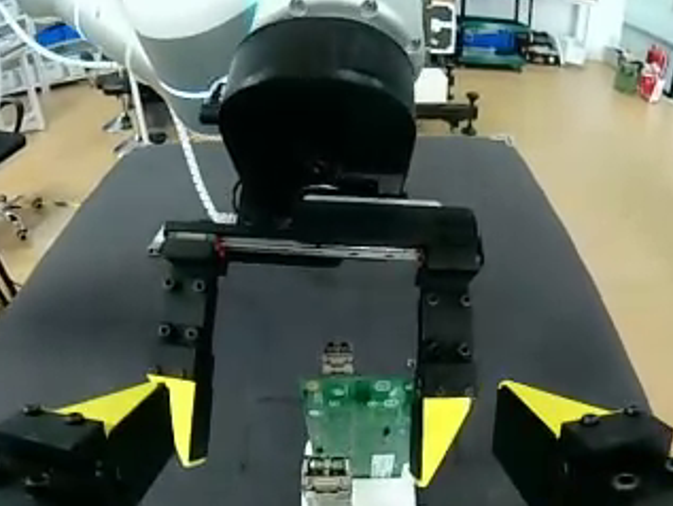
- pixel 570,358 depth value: 0.368 m
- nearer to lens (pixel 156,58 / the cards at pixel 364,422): the cards at pixel 364,422
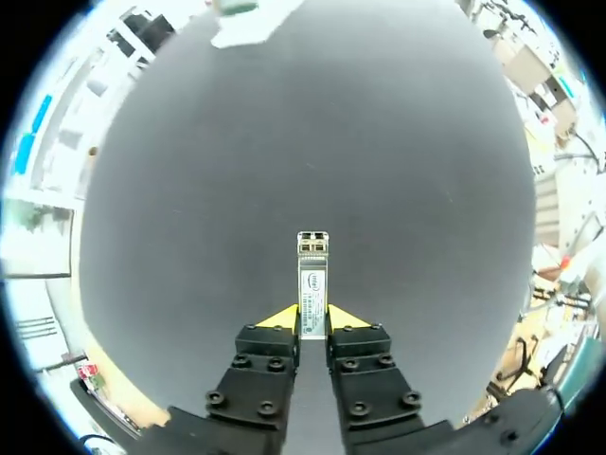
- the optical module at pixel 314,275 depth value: 0.092 m
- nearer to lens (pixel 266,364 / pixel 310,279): pixel 266,364
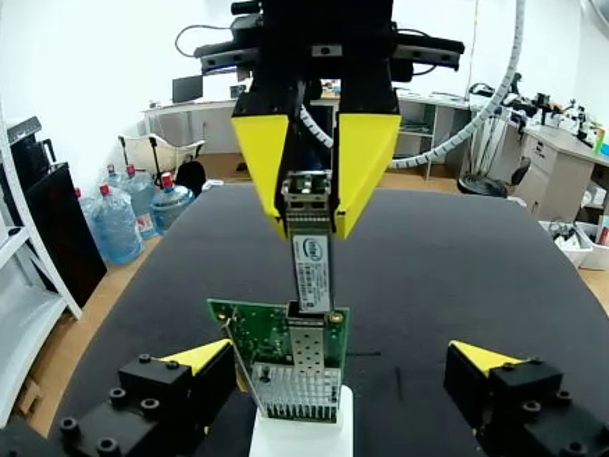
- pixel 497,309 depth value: 0.289 m
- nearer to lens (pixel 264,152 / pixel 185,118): pixel 264,152
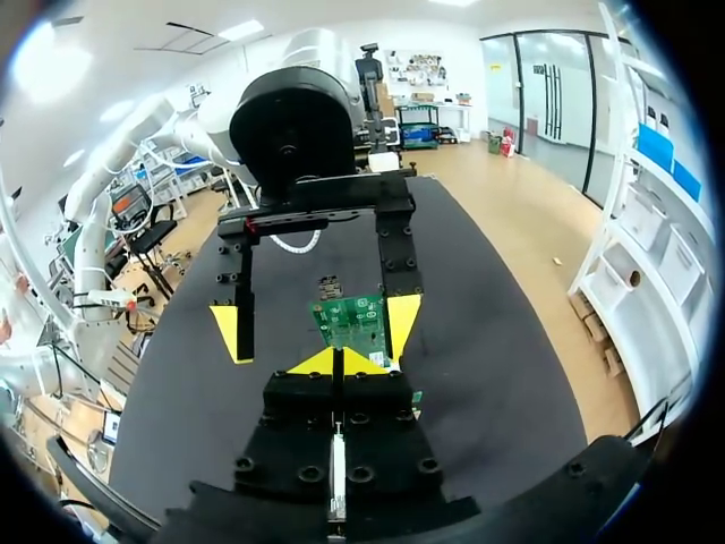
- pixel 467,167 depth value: 2.559 m
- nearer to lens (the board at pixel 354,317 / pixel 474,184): the board at pixel 354,317
